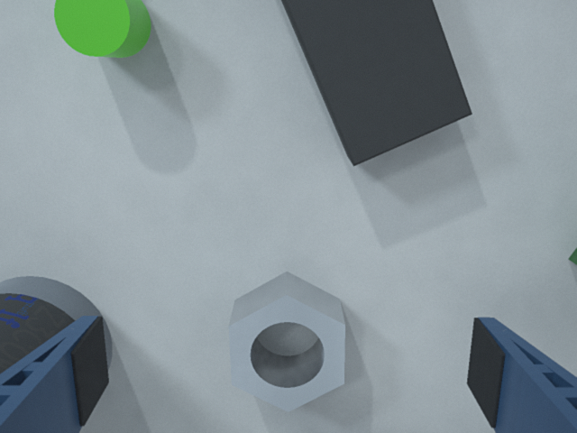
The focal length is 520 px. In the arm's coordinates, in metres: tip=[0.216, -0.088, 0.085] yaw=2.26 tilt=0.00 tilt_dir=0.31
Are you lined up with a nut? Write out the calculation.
Nut: pixel (285, 371)
Spot straight below the gripper: (288, 243)
Error right in the picture ~ -0.001 m
Error up in the picture ~ -0.044 m
Picture right, in the arm's axes = (cos(yaw), sin(yaw)) = (cos(2.26), sin(2.26)) = (-0.636, 0.772)
Picture up, in the arm's axes = (-sin(yaw), cos(yaw)) = (-0.772, -0.636)
Move = error right * picture right + error up * picture up = -0.001 * (-0.636, 0.772) + (-0.044) * (-0.772, -0.636) = (0.035, 0.027) m
Target = tip + move = (0.216, -0.088) + (0.035, 0.027) = (0.251, -0.061) m
Length of the move = sqrt(0.035**2 + 0.027**2) = 0.044 m
Lined up (within 0.02 m)? 0.044 >= 0.02, so no
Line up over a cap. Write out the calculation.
Cap: pixel (103, 26)
Spot straight below the gripper: (288, 243)
Error right in the picture ~ -0.052 m
Error up in the picture ~ 0.071 m
Picture right, in the arm's axes = (cos(yaw), sin(yaw)) = (cos(2.26), sin(2.26)) = (-0.636, 0.772)
Picture up, in the arm's axes = (-sin(yaw), cos(yaw)) = (-0.772, -0.636)
Move = error right * picture right + error up * picture up = -0.052 * (-0.636, 0.772) + 0.071 * (-0.772, -0.636) = (-0.022, -0.085) m
Target = tip + move = (0.216, -0.088) + (-0.022, -0.085) = (0.194, -0.173) m
Length of the move = sqrt((-0.022)**2 + (-0.085)**2) = 0.088 m
Lined up already (within 0.02 m)? 0.088 >= 0.02, so no
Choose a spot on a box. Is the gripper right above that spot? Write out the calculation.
Box: pixel (380, 70)
Spot straight below the gripper: (288, 243)
Error right in the picture ~ 0.026 m
Error up in the picture ~ 0.059 m
Picture right, in the arm's axes = (cos(yaw), sin(yaw)) = (cos(2.26), sin(2.26)) = (-0.636, 0.772)
Picture up, in the arm's axes = (-sin(yaw), cos(yaw)) = (-0.772, -0.636)
Move = error right * picture right + error up * picture up = 0.026 * (-0.636, 0.772) + 0.059 * (-0.772, -0.636) = (-0.062, -0.017) m
Target = tip + move = (0.216, -0.088) + (-0.062, -0.017) = (0.154, -0.105) m
Length of the move = sqrt((-0.062)**2 + (-0.017)**2) = 0.064 m
Lined up (within 0.02 m)? 0.064 >= 0.02, so no
